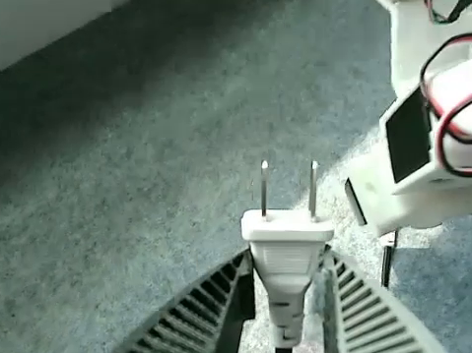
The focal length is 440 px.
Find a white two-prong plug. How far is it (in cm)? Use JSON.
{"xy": [288, 240], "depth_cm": 11.8}
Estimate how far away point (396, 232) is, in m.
0.33
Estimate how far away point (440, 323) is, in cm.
30.4
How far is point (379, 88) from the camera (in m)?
0.40
